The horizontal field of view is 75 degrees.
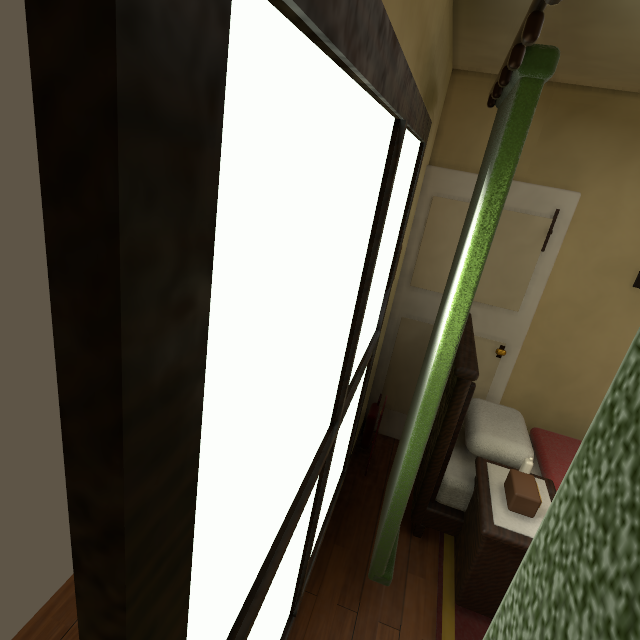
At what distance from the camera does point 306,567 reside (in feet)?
4.629

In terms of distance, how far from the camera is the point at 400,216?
162.5cm

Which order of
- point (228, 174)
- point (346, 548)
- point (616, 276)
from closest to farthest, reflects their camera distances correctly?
point (228, 174) → point (346, 548) → point (616, 276)

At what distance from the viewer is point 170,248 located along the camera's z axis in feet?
0.695

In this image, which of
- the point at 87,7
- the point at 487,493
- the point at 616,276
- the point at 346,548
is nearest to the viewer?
the point at 87,7

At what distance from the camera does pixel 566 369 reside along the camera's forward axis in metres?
3.392

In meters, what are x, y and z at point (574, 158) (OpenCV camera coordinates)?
(1.780, -1.130, 2.917)

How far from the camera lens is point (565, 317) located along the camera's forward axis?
326.7 centimetres

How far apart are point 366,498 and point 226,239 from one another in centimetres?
316.5

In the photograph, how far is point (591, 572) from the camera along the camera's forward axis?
0.240 metres

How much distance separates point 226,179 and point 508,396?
380.0cm

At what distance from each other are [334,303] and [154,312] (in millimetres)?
582

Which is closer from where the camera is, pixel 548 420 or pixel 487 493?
pixel 487 493

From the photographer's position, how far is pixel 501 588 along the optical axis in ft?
7.467

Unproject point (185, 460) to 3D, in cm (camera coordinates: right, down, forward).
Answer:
(-9.5, 9.9, 29.4)

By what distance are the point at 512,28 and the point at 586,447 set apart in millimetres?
2356

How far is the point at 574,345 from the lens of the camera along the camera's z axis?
3.315m

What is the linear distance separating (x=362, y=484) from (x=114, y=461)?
3283 mm

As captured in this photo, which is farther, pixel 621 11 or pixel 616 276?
pixel 616 276

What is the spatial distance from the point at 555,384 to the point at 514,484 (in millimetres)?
1488

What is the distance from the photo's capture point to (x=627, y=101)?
2.734 m

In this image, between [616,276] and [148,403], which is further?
[616,276]

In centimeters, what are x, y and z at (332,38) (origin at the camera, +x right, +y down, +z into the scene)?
(1.1, -23.9, 35.5)
